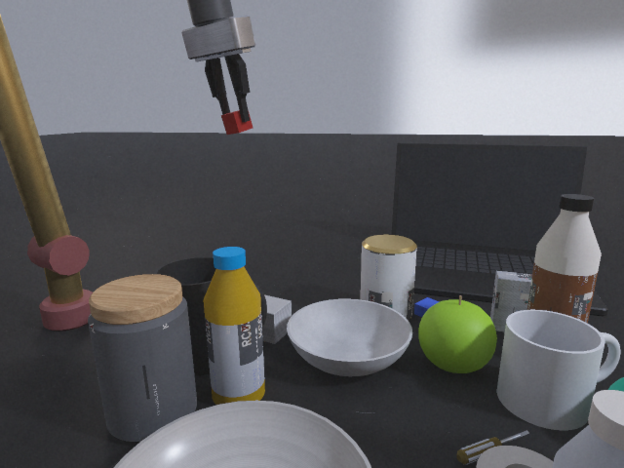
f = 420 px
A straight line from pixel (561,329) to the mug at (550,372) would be 8 cm long.
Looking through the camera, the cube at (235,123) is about 80 cm away.
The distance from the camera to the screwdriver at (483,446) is 36 cm.
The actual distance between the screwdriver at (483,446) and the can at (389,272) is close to 24 cm.
